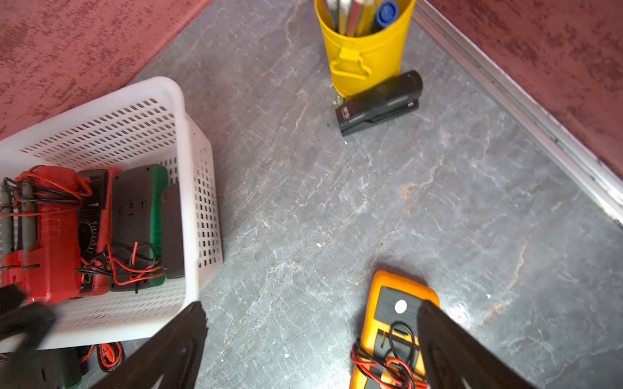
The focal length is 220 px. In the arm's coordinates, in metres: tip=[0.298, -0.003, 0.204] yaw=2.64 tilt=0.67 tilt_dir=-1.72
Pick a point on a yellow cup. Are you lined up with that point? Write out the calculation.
Yellow cup: pixel (364, 56)
Where the gripper would land if lowered vertically: (349, 258)
Offset right in the image ≈ 0.028 m
Offset up in the image ≈ 0.188 m
Image right, in the arm's axes = (cos(yaw), sin(yaw)) = (cos(2.64), sin(2.64)) = (-0.877, 0.481)
Image up, in the arm's axes = (-sin(yaw), cos(yaw)) = (-0.481, -0.877)
Move = offset right × image right + offset up × image up = 0.028 × (-0.877, 0.481) + 0.188 × (-0.481, -0.877) = (-0.115, -0.151) m
Target = tip + move = (0.298, -0.003) + (-0.115, -0.151) = (0.183, -0.154) m
Distance to move = √((-0.115)² + (-0.151)²) = 0.190 m
Lined up (within 0.02 m)? 0.190 ≥ 0.02, so no
